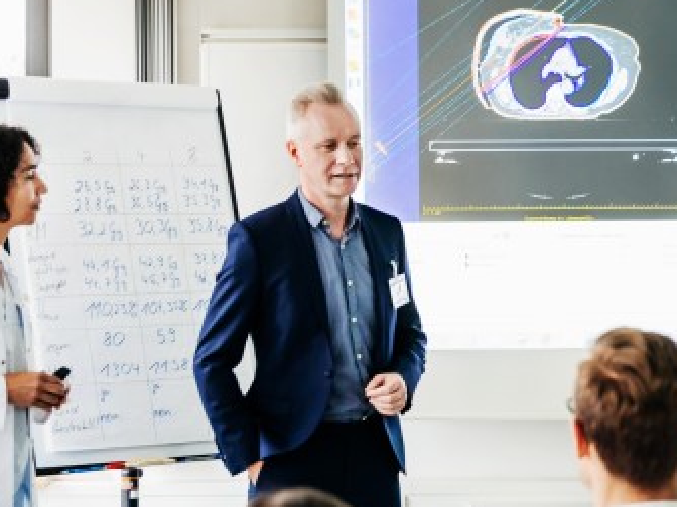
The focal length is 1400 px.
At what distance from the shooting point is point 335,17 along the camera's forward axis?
410 cm

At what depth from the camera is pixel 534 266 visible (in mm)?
4127

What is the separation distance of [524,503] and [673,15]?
1522 mm

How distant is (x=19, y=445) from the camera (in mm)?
3183

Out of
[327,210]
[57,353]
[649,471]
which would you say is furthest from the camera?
[57,353]

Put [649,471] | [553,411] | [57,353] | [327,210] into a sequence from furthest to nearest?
[553,411], [57,353], [327,210], [649,471]

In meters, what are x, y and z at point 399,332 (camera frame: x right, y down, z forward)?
(0.13, 0.17, 2.99)

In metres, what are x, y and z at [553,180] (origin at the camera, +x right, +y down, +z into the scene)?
(0.64, -0.22, 4.14)

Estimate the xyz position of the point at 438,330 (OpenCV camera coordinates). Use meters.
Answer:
(0.29, 0.23, 4.12)

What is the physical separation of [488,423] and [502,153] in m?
0.82

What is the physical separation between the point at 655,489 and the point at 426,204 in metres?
2.53

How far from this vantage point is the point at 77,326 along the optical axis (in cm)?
350

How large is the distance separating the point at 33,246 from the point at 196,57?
1032 mm

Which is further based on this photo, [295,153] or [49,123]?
[49,123]

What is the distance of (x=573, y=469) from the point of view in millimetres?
4200

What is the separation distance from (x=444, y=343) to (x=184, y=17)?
127 cm

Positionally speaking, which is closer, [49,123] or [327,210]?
[327,210]

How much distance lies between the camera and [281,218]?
2.88 m

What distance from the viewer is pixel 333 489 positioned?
2.79 m

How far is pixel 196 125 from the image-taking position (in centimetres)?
379

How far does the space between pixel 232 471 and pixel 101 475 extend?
1505 millimetres

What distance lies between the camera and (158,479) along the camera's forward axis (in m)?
4.19

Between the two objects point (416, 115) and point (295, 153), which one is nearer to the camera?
point (295, 153)
